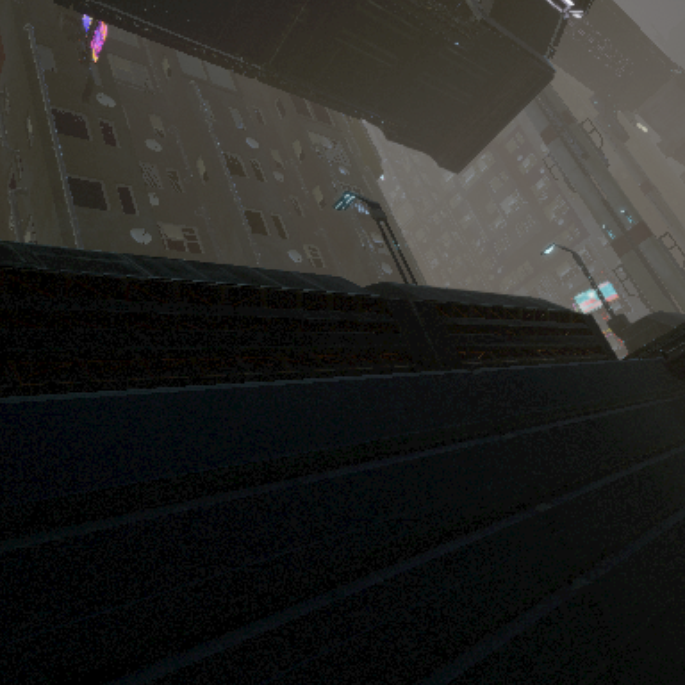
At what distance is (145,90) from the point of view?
81.0 ft

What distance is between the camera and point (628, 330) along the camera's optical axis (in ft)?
58.7

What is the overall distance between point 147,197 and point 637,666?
18743mm

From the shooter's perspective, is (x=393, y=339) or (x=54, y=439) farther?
(x=393, y=339)

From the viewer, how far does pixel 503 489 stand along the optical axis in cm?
640

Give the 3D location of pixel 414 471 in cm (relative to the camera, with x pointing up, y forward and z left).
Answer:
(-131, 572, -75)

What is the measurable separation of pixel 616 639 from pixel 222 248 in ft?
62.2

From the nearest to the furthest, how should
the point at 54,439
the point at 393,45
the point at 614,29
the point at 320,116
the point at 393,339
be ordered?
the point at 54,439
the point at 393,339
the point at 393,45
the point at 320,116
the point at 614,29

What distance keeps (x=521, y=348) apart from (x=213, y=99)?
67.8ft

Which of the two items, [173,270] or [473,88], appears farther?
[473,88]

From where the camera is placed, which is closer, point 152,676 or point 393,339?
point 152,676

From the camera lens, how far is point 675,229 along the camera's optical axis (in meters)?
45.6

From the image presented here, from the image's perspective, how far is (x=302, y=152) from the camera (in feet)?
93.4

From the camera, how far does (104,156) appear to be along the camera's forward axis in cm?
1962

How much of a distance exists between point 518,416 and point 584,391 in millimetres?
2183

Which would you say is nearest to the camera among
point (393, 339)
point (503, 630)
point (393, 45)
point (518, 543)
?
point (503, 630)

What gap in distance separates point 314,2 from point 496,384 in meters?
15.5

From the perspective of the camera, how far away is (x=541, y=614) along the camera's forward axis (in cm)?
570

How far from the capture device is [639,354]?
11.5m

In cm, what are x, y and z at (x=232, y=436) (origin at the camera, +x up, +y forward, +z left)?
(-76, 474, 88)

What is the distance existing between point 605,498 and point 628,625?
1672mm

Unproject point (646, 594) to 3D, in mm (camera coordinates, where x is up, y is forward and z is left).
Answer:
(-3198, 6944, -3866)

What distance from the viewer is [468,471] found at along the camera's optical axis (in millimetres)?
6204
